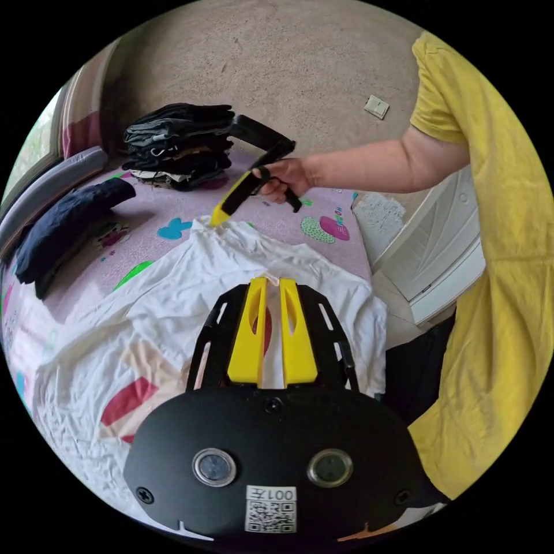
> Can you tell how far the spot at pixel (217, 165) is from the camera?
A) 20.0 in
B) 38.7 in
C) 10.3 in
A)
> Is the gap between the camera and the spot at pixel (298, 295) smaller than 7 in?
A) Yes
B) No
A)
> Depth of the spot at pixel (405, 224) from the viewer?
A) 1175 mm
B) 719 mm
B)
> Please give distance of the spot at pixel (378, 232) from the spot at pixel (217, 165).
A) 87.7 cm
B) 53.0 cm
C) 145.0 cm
A)
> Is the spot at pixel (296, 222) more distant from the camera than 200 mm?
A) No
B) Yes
B)
